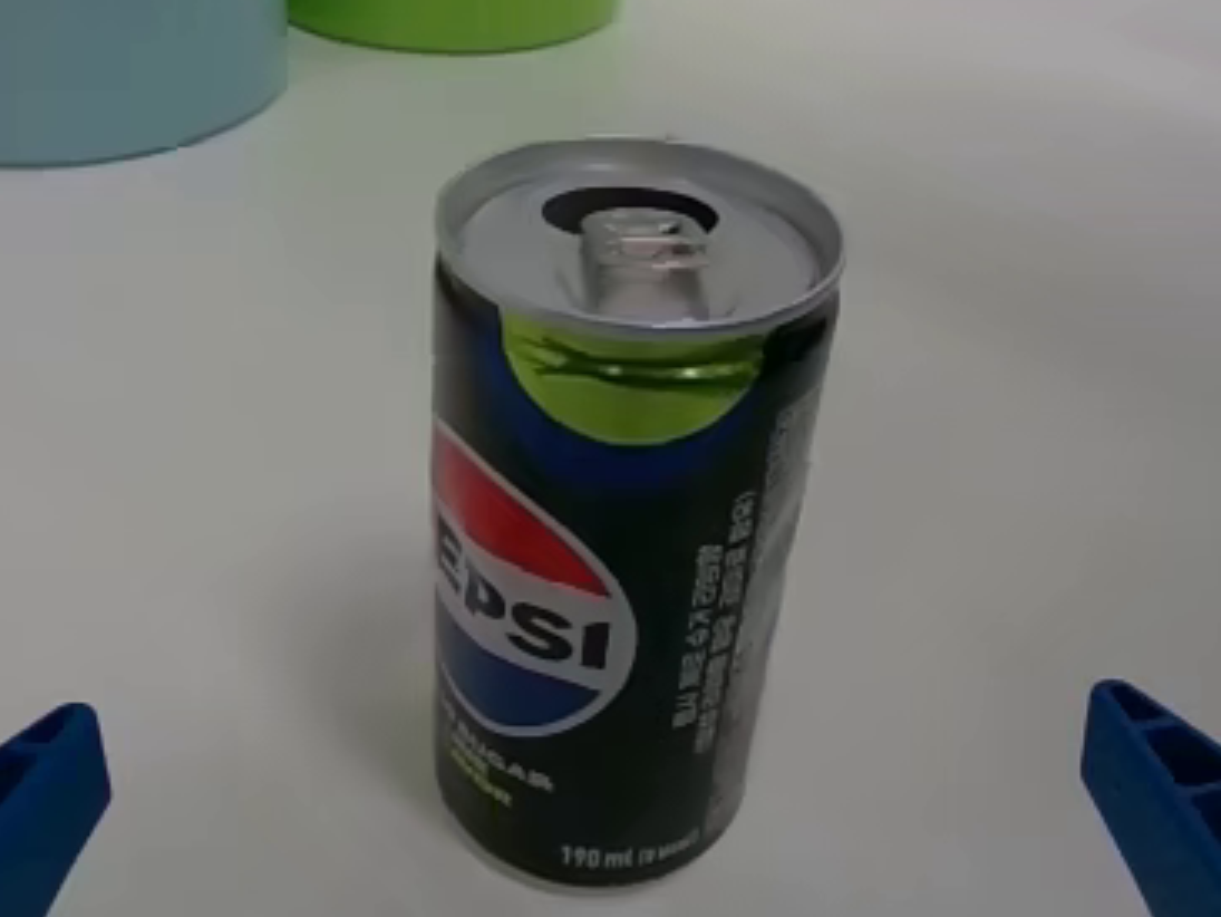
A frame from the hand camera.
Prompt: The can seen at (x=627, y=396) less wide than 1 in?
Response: nope

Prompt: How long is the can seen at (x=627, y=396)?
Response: 4.4 in

